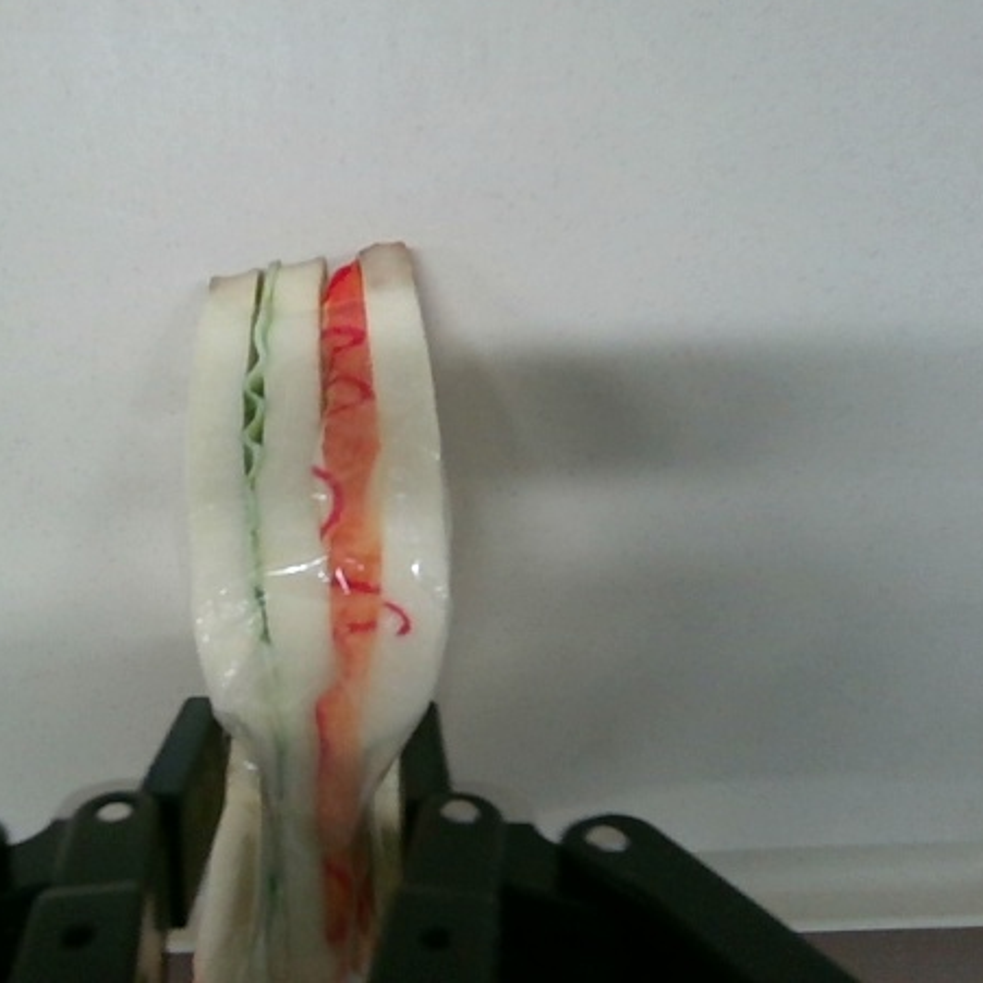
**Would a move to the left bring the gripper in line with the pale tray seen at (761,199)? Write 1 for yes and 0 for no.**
0

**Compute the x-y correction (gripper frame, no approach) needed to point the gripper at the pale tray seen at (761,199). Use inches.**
right by 3.8 in / up by 4.2 in

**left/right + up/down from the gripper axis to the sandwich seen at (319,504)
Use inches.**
right by 0.1 in / up by 1.9 in

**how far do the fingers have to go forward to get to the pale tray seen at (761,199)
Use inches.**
1.6 in

